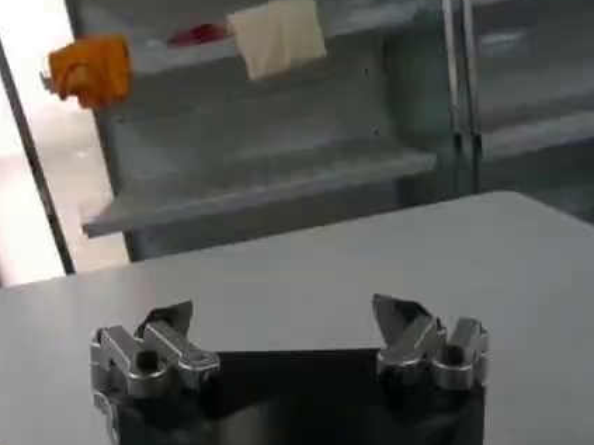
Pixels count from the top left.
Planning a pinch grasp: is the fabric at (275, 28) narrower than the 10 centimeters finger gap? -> No.
